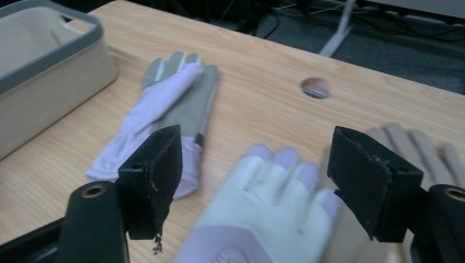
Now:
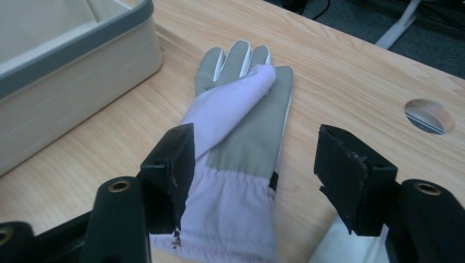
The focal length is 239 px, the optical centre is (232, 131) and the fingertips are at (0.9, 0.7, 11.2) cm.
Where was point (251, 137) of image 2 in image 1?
[182, 113]
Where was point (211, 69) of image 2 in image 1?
[153, 73]
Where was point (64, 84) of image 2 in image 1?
[34, 91]
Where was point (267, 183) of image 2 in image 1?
[192, 139]
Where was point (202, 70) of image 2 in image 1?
[147, 75]
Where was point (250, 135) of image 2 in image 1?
[182, 111]
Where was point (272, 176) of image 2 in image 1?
[197, 136]
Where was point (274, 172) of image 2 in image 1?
[199, 133]
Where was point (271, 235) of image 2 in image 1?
[194, 170]
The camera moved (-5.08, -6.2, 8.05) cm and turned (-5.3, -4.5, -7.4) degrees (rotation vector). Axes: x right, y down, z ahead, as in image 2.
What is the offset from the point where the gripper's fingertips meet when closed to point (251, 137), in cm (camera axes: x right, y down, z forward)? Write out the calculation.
In image 1: (182, 113)
Lens distortion: small
Without the rotation = (182, 113) rotated by (5.3, 4.5, 7.4) degrees = (205, 86)
Disparity in y = 86 - 137 = -51 px
Pixels from centre = 86 - 131 = -45 px
Depth = (focal length * move down - pixels from centre * move ahead) / disparity = (239 * (-6.2) - (-45) * 8.05) / (-51) = (-1481.8 - (-362.25)) / (-51) = -1119.55 / (-51) = 22.0 cm
Right of the camera = (x - centre x) * depth / focal length = (251 - 232) * 22.0 / 239 = 1.7 cm
Down from the camera = (y - centre y) * depth / focal length = (137 - 131) * 22.0 / 239 = 0.6 cm
Offset = (right, down, depth) - fingertips = (1.7, 0.6, 22.0) - (0.9, 0.7, 11.2) = (0.8, -0.1, 10.8) cm
Is that point where the fingertips would close? no
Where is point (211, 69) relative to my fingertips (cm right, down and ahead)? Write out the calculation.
In image 1: (153, 73)
Lens distortion: small
Without the rotation = (153, 73) rotated by (5.3, 4.5, 7.4) degrees = (181, 42)
Disparity in x = 181 - 211 = -30 px
Pixels from centre = 181 - 232 = -51 px
Depth = (focal length * move right - pixels from centre * move ahead) / disparity = (239 * (-5.08) - (-51) * 8.05) / (-30) = (-1214.12 - (-410.55)) / (-30) = -803.57 / (-30) = 26.8 cm
Right of the camera = (x - centre x) * depth / focal length = (211 - 232) * 26.8 / 239 = -2.4 cm
Down from the camera = (y - centre y) * depth / focal length = (69 - 131) * 26.8 / 239 = -7.0 cm
Offset = (right, down, depth) - fingertips = (-2.4, -7.0, 26.8) - (0.9, 0.7, 11.2) = (-3.3, -7.7, 15.6) cm
Is that point where the fingertips would close? no
